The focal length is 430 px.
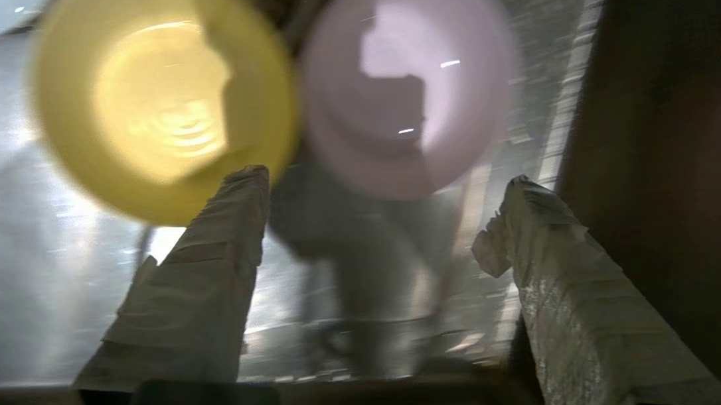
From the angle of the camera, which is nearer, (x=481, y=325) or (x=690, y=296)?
(x=690, y=296)

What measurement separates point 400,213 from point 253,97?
0.121m

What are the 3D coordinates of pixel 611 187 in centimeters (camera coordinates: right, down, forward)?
(15.0, -0.9, 26.0)

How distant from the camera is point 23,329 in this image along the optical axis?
25.3 centimetres

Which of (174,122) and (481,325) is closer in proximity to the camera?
(174,122)

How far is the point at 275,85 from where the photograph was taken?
0.763 feet

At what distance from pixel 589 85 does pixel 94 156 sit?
29.5 cm

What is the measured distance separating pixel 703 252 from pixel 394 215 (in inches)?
6.52

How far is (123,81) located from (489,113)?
20.9 centimetres

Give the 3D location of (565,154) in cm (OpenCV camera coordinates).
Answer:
(13.8, -3.3, 29.3)

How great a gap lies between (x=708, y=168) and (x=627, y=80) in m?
0.071

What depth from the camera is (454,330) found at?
0.316 m

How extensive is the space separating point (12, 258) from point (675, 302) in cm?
36.6

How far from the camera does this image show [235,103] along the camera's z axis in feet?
0.789

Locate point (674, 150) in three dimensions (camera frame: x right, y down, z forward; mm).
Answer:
(164, -27, 229)

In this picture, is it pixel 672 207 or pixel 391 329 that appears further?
pixel 391 329

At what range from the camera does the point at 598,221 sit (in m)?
0.267

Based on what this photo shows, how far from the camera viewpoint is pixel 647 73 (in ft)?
0.806

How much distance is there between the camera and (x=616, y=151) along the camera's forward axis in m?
0.259

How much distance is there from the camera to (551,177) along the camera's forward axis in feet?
0.996

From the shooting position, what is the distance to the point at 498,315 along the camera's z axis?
32.2 centimetres
